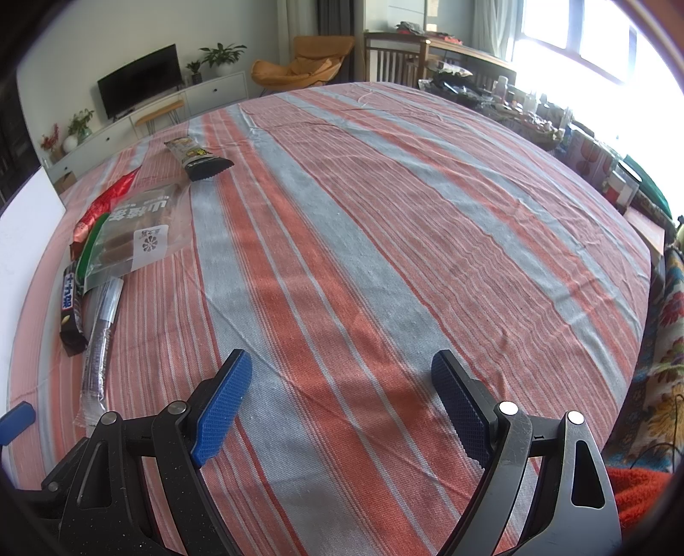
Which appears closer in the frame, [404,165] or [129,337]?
[129,337]

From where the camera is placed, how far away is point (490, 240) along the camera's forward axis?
0.167 metres

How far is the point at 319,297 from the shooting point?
0.140 metres

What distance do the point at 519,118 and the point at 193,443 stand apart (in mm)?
766

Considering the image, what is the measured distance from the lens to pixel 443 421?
99mm

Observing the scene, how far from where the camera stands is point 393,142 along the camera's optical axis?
26.5 centimetres

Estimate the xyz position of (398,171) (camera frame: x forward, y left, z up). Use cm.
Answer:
(22.1, -5.4, 10.1)

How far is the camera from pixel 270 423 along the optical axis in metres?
0.101

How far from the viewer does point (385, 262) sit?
155 millimetres

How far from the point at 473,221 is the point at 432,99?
0.430 meters

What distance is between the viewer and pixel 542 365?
0.110 metres

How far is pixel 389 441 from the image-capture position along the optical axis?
95 millimetres

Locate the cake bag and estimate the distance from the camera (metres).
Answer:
(137, 230), 0.147 metres

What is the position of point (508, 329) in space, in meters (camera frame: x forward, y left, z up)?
(0.125, -0.096, -0.026)

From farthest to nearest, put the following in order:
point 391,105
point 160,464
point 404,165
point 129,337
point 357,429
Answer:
point 391,105 > point 404,165 > point 129,337 > point 357,429 > point 160,464

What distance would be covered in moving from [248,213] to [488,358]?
0.186 meters

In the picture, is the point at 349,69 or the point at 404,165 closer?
the point at 404,165

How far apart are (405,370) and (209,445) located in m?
0.089
